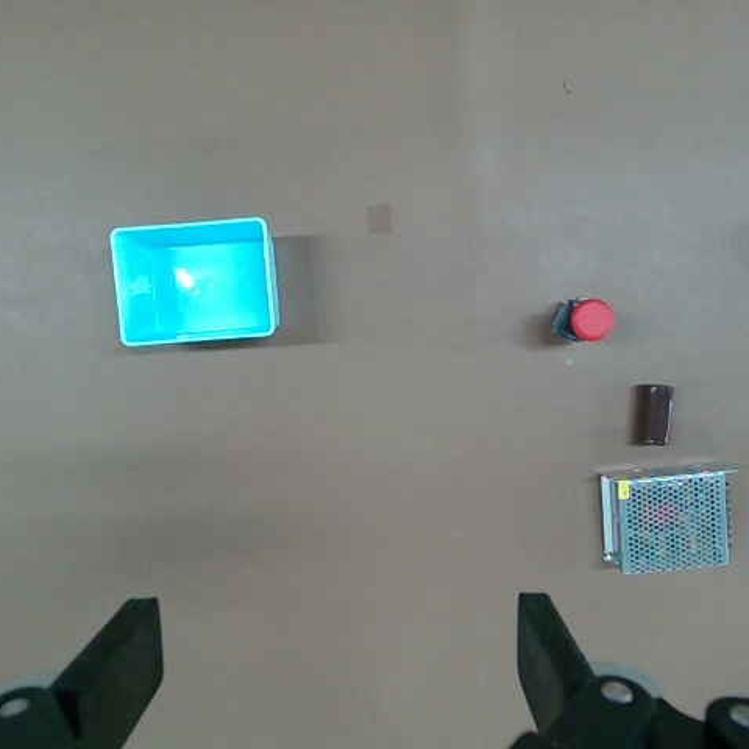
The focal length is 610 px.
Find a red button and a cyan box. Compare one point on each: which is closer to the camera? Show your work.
Red button: pixel (590, 320), depth ≈ 54.7 cm
Cyan box: pixel (192, 281), depth ≈ 61.9 cm
Depths: 54.7 < 61.9
Closer: red button
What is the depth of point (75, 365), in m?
0.63
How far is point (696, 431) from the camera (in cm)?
63.4
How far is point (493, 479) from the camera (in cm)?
63.8
